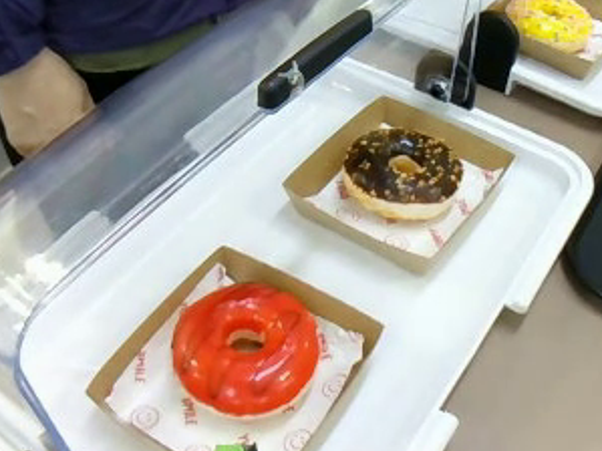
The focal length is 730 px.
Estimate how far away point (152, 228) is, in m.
0.53
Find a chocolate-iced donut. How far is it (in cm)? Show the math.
Location: (403, 174)
Edge pixels: (348, 156), (456, 192)
Apparent size = sqrt((456 - 348)**2 + (192 - 156)**2) = 114 px
Physical size ~ 8.9 cm
Depth = focal length * physical size / apparent size = 730 * 8.9 / 114 = 57.0 cm
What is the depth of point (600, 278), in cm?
55.1
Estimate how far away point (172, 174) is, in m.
0.34
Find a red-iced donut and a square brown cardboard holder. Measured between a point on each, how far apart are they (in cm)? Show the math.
Red-iced donut: at (248, 349), depth ~ 43.8 cm
Square brown cardboard holder: at (311, 178), depth ~ 56.0 cm
Difference across the image ~ 11.6 cm
Depth difference = 56.0 - 43.8 = 12.2 cm
Straight-line distance = sqrt(difference across the image**2 + depth difference**2) = sqrt(11.6**2 + 12.2**2) = 16.8 cm
